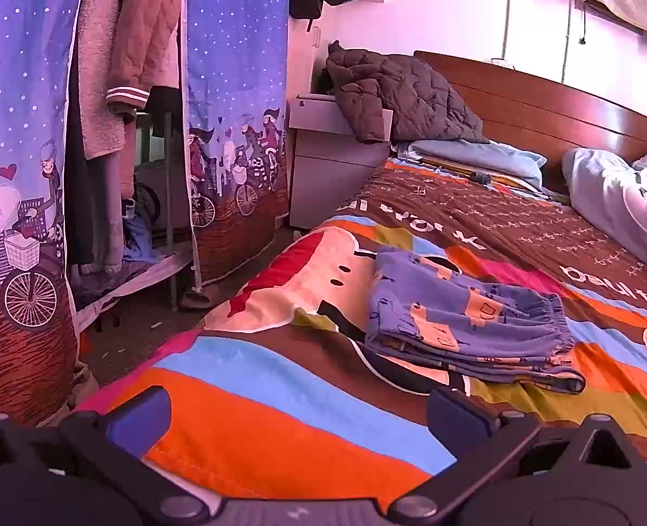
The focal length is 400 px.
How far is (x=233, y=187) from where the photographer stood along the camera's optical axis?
1.101m

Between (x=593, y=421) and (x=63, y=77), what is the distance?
73.6 centimetres

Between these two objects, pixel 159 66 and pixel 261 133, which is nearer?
pixel 159 66

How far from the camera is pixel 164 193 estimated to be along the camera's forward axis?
3.668 feet

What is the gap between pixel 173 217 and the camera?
3.400ft

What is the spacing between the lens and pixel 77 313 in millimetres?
758

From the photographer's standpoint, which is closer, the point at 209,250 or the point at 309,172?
the point at 209,250

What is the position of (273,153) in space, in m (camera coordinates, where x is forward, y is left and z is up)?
(1.230, 0.156, 0.349)

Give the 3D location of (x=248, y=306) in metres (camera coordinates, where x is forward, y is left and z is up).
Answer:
(0.343, 0.065, -0.038)

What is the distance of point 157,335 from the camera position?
100.5 cm

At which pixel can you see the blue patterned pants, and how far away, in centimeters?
(467, 324), 36.2 centimeters

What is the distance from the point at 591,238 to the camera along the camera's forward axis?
980mm

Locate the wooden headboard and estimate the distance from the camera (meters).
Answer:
(565, 113), 1.709 meters

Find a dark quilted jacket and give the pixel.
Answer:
(397, 97)

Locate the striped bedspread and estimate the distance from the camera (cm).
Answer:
(294, 420), 19.8 cm

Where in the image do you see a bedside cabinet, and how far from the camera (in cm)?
[332, 161], 167.3 cm

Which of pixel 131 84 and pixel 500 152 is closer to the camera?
pixel 131 84

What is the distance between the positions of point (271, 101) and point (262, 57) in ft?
0.480

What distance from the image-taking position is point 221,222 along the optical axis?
1074mm

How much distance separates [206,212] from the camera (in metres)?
1.020

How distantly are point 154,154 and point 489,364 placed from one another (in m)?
1.364

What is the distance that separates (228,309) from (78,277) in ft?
2.238
